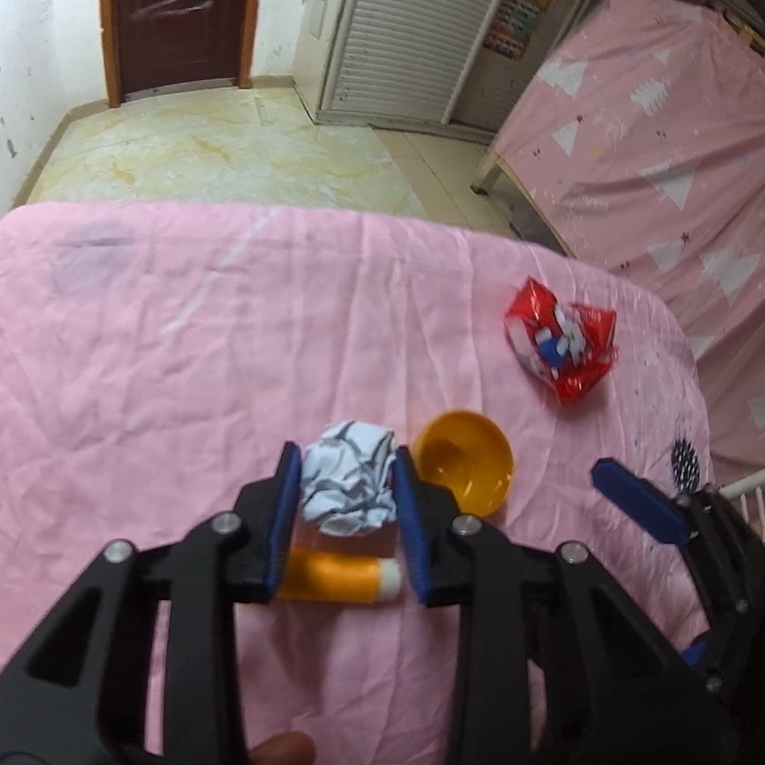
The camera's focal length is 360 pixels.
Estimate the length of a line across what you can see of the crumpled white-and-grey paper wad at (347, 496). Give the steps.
True span: about 3.8 cm
Edges: (347, 537), (348, 421)
Span in pixels = sqrt((348 - 347)^2 + (537 - 421)^2) = 116 px
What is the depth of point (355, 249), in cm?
17.7
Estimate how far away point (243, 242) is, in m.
0.165
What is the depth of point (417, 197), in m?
1.418
